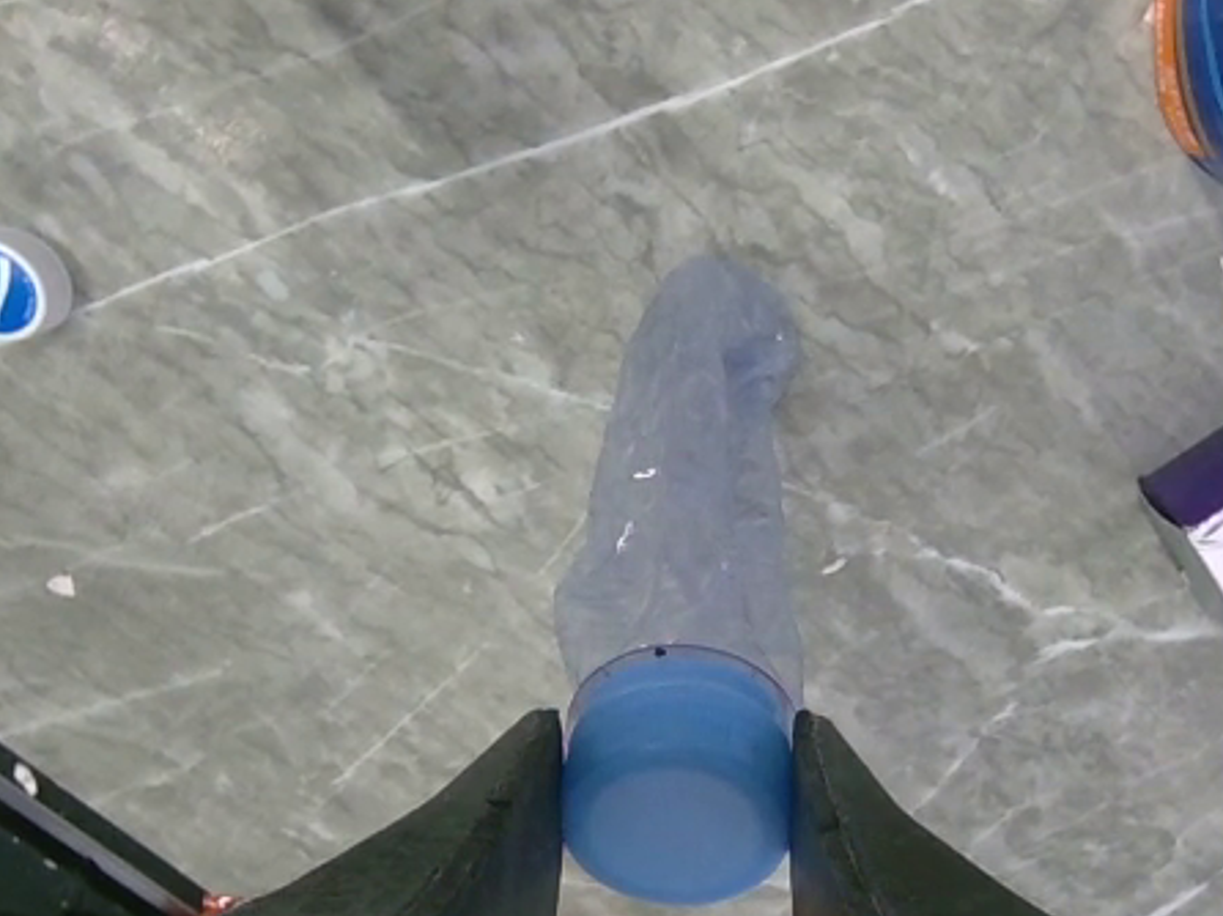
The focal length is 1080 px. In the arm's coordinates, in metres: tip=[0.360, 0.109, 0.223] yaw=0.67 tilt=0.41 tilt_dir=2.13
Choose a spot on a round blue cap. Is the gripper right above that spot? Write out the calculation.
Round blue cap: at (678, 810)
Where the gripper would land: (675, 739)
Error right in the picture: about 0.000 m
Error up in the picture: about -0.001 m
Picture right, in the arm's axes = (cos(yaw), sin(yaw)) = (cos(0.67), sin(0.67)) = (0.784, 0.621)
Picture up, in the arm's axes = (-sin(yaw), cos(yaw)) = (-0.621, 0.784)
Move = error right * picture right + error up * picture up = 0.000 * (0.784, 0.621) + (-0.001) * (-0.621, 0.784) = (0.001, -0.001) m
New position = tip + move = (0.360, 0.109) + (0.001, -0.001) = (0.361, 0.108) m
Length of the move = sqrt(0.001^2 + (-0.001)^2) = 0.001 m
Lined up (within 0.02 m)? 0.001 < 0.02, so yes
